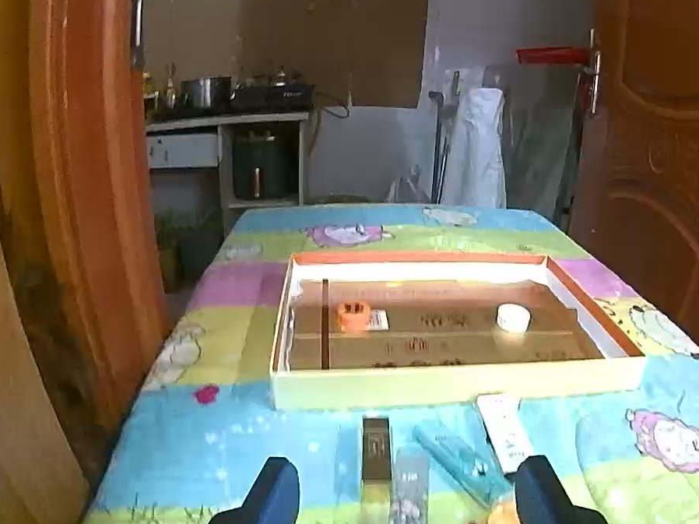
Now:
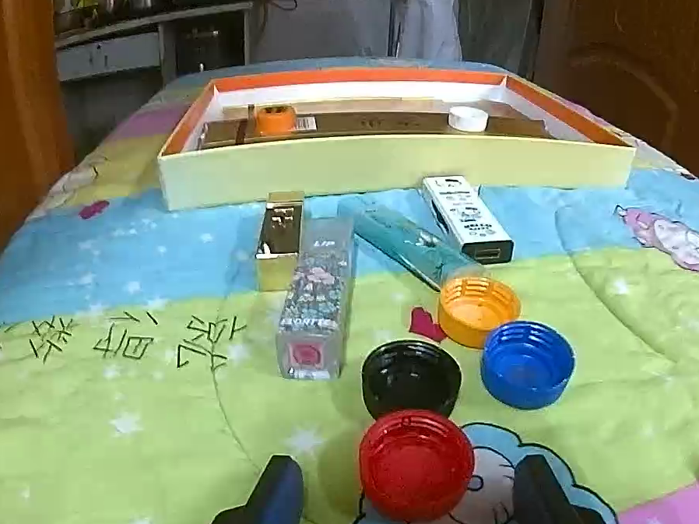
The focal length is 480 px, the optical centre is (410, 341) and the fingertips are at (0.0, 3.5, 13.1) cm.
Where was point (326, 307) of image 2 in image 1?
out of view
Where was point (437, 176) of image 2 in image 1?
[488, 394]
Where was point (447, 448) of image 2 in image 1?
out of view
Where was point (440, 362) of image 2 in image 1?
out of view
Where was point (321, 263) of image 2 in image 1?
[409, 496]
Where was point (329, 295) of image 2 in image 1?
out of view
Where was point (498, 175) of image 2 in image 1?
[535, 391]
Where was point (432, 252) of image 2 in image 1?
[483, 481]
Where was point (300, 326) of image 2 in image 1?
out of view
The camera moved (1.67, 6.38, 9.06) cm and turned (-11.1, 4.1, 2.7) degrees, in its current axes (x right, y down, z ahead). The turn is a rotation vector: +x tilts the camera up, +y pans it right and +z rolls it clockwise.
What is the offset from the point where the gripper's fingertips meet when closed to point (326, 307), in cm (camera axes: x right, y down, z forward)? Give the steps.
Same point in image 1: out of view, so can't triangulate
Estimated depth ≈ 15.4 cm
Right of the camera = (x − centre x) × depth / focal length = (326 − 410) × 15.4 / 480 = -2.7 cm
Down from the camera = (y − centre y) × depth / focal length = (307 − 341) × 15.4 / 480 = -1.1 cm
From the fingertips = (right, down, depth) − fingertips = (-2.7, -1.1, 15.4) − (0.0, 3.5, 13.1) = (-2.7, -4.6, 2.3) cm
Between the fingers? no
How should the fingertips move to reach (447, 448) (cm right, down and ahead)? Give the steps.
Same point in image 1: out of view, so can't triangulate
Estimated depth ≈ 12.7 cm
Right of the camera = (x − centre x) × depth / focal length = (447 − 410) × 12.7 / 480 = 1.0 cm
Down from the camera = (y − centre y) × depth / focal length = (448 − 341) × 12.7 / 480 = 2.8 cm
From the fingertips = (right, down, depth) − fingertips = (1.0, 2.8, 12.7) − (0.0, 3.5, 13.1) = (1.0, -0.7, -0.4) cm
Between the fingers? yes
